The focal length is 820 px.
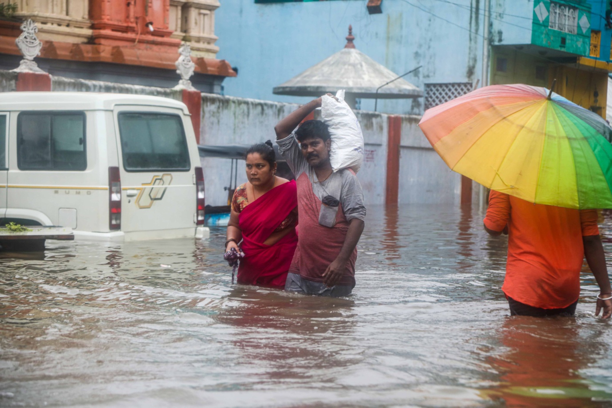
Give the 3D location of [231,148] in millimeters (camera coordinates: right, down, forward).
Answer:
(-1302, -961, 14391)

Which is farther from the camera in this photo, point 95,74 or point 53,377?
point 95,74

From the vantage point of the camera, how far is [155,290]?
22.9ft

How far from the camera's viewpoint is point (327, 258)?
5.67m

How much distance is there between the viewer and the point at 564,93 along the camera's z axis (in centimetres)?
2786

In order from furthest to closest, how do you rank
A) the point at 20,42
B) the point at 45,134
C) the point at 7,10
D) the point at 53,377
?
the point at 7,10, the point at 20,42, the point at 45,134, the point at 53,377

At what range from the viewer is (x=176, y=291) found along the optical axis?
6992mm

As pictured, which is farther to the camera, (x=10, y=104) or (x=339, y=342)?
(x=10, y=104)

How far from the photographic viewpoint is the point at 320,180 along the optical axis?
18.6ft

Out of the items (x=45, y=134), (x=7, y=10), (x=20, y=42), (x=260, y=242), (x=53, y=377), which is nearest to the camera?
(x=53, y=377)

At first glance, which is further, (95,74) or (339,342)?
(95,74)

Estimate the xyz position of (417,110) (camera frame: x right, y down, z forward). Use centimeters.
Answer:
(332, -276, 2444)

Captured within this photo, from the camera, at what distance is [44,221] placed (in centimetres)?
929

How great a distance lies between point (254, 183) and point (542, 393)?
278 cm

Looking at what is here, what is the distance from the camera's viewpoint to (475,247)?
1149cm

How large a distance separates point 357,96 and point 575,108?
1675 centimetres

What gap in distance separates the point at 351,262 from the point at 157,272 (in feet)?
9.30

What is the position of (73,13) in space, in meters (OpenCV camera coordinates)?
(-4.68, -3.82, 16.56)

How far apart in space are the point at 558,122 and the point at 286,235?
2307 millimetres

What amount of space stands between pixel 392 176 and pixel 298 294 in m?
15.5

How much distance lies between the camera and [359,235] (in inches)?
222

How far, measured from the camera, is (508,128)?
16.0ft

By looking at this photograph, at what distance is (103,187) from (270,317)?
3989mm
